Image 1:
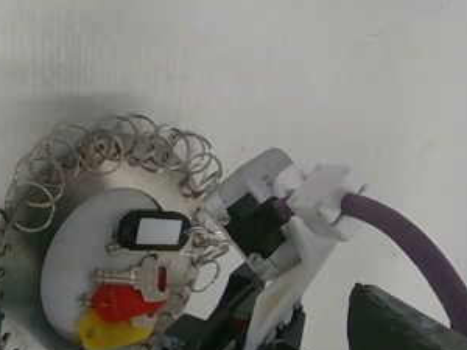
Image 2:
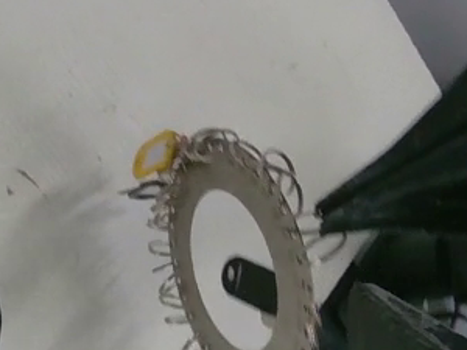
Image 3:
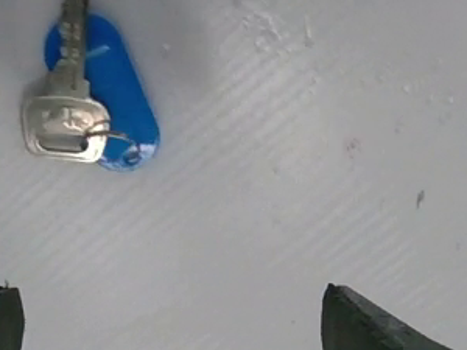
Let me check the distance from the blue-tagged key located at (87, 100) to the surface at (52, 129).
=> about 1.5cm
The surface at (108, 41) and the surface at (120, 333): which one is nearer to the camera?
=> the surface at (108, 41)
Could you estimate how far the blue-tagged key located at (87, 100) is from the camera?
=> about 20.1cm
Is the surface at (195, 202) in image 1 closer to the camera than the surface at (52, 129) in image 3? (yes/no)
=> no
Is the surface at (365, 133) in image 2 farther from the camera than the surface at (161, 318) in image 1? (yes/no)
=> yes
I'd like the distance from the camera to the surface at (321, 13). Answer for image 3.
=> about 21.0cm
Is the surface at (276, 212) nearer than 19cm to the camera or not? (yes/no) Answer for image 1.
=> no
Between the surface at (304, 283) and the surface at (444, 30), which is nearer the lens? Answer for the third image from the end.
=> the surface at (304, 283)
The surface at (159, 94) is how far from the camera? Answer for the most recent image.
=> about 21.0cm
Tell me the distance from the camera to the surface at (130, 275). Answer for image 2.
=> about 45.8cm
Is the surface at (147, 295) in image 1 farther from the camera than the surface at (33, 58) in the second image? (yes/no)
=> no
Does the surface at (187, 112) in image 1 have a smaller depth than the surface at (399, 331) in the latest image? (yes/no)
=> no
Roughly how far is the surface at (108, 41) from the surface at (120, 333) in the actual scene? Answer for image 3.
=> about 10.9cm
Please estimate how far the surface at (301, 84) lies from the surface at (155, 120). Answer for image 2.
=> about 17.2cm
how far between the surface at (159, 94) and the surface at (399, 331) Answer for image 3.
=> about 12.1cm
